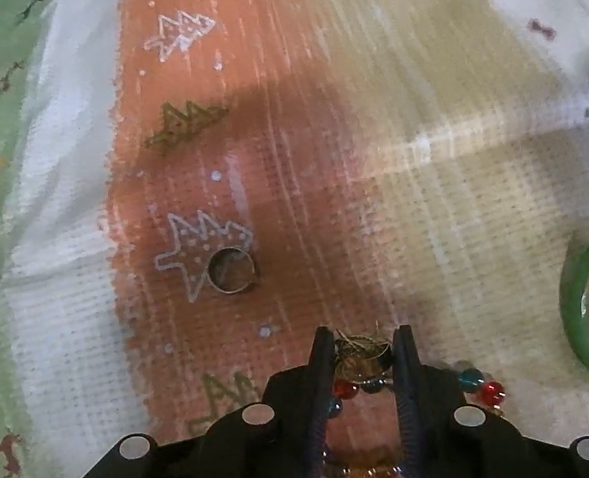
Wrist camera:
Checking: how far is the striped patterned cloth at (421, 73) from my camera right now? Looks like 6.6 in.
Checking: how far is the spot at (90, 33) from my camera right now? Looks like 8.5 in.
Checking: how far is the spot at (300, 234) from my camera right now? Looks like 6.2 in.
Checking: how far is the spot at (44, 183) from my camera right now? Looks like 7.2 in.
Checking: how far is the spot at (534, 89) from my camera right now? Looks like 6.1 in.
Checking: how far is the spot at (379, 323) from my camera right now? Looks like 5.6 in.
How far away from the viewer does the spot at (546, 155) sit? Roughly 5.8 in from the viewpoint.
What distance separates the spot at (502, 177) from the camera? Close to 5.9 in.
